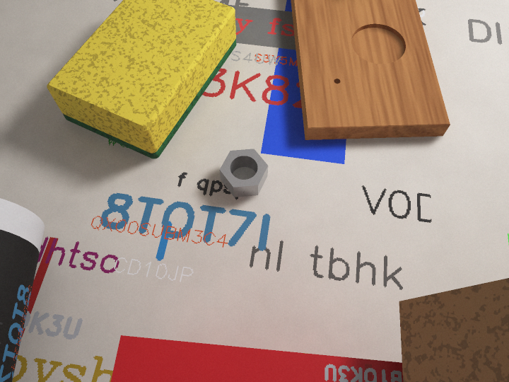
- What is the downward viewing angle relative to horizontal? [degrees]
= 63
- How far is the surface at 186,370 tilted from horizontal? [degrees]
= 0
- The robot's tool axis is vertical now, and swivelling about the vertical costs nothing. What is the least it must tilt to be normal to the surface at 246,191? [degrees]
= 90
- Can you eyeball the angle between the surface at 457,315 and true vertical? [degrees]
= 31
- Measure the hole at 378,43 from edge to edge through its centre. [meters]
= 0.04
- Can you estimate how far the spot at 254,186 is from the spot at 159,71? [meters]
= 0.09
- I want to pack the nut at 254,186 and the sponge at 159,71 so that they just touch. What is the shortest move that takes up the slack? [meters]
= 0.04
